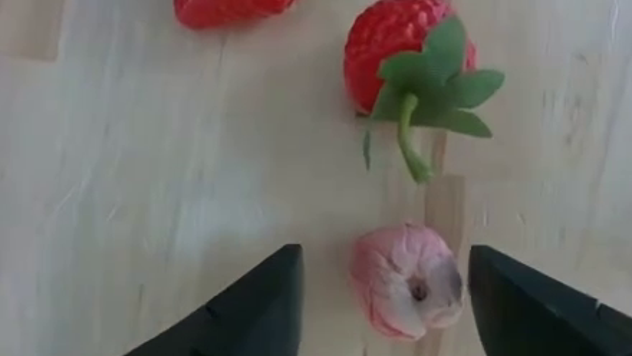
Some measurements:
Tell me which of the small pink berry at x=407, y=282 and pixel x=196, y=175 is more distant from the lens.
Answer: pixel x=196, y=175
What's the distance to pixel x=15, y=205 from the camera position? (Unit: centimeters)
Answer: approx. 12.4 centimeters
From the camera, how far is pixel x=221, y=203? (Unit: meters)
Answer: approx. 0.125 meters
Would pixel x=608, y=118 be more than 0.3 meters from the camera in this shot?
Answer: no
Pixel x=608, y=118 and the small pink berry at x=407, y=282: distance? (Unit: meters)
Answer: approx. 0.082 meters
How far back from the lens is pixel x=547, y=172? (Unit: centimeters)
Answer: approx. 12.7 centimeters
